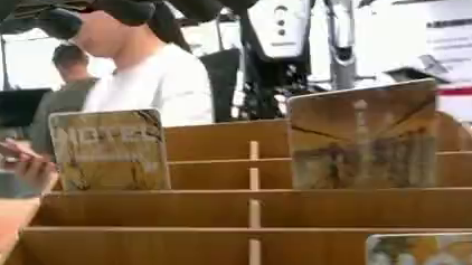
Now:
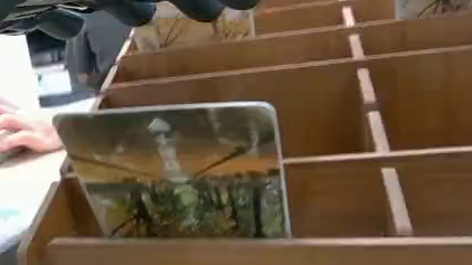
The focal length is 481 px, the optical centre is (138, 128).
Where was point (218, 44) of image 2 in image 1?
[135, 194]
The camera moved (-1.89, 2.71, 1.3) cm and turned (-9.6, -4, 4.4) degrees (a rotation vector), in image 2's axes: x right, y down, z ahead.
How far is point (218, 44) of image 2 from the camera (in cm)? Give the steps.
In image 1: (135, 194)
Lens distortion: small
Corrected for the turn = (135, 194) rotated by (9.6, 4, -4.4) degrees = (171, 112)
Parallax in y = 112 - 44 = 68 px
Pixels from centre = 112 - 128 = -16 px
Depth = (focal length * move down - pixels from centre * move ahead) / parallax = (481 * 2.71 - (-16) * 1.3) / 68 = (1303.51 - (-20.8)) / 68 = 1324.31 / 68 = 19.5 cm
